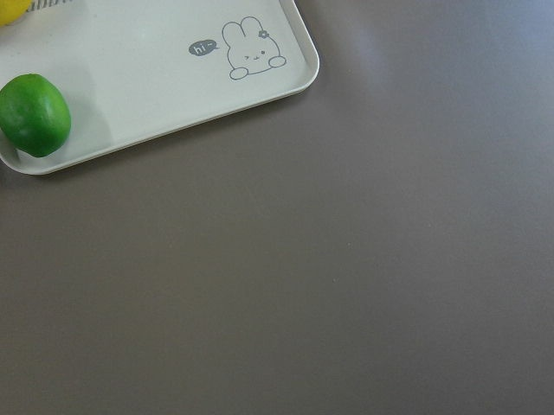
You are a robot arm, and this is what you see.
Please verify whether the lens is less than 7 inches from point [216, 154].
No.

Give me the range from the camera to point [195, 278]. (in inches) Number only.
13.8

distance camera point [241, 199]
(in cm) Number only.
37.1

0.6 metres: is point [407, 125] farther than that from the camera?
No.

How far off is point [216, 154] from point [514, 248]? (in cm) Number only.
30.3

